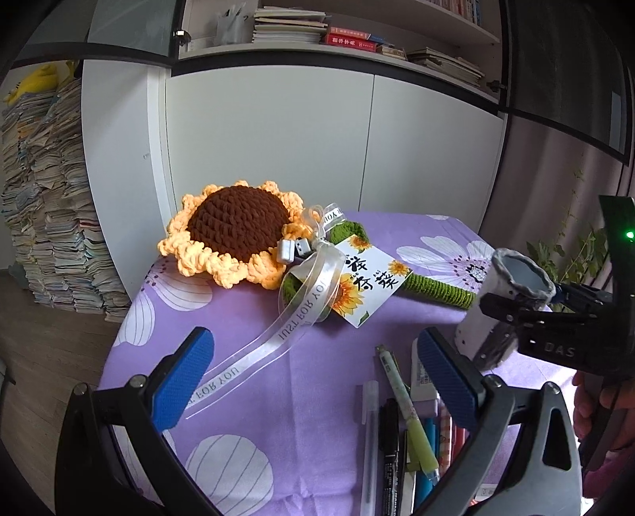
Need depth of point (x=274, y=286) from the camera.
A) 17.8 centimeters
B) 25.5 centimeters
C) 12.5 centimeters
B) 25.5 centimeters
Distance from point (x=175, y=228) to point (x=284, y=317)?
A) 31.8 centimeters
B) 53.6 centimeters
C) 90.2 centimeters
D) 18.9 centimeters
D) 18.9 centimeters
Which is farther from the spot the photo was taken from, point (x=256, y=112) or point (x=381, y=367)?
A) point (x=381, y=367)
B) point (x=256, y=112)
B) point (x=256, y=112)
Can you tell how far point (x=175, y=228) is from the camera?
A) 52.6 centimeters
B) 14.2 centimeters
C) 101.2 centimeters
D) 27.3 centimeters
D) 27.3 centimeters
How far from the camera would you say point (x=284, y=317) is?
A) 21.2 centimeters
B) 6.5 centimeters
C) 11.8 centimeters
A) 21.2 centimeters
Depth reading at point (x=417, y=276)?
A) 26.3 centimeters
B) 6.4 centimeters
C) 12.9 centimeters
A) 26.3 centimeters
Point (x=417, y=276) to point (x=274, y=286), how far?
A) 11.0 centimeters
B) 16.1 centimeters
B) 16.1 centimeters
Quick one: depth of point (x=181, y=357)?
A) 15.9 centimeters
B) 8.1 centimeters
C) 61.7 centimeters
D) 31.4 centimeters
B) 8.1 centimeters
